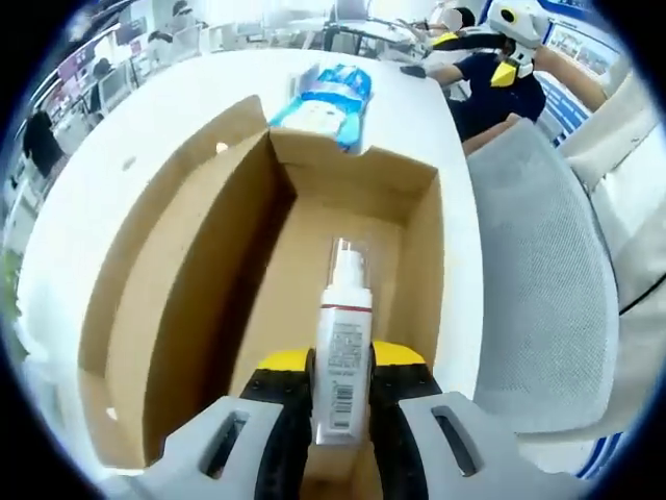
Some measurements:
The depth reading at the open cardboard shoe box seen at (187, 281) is 4in.
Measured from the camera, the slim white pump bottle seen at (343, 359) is 4in away.
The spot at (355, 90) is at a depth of 13in.
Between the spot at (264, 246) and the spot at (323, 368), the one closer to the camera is the spot at (323, 368).
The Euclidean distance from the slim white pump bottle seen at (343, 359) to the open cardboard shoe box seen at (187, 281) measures 4in.
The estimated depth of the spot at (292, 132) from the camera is 6in.
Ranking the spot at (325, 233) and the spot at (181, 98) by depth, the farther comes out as the spot at (181, 98).
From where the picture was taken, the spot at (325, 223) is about 9in away.
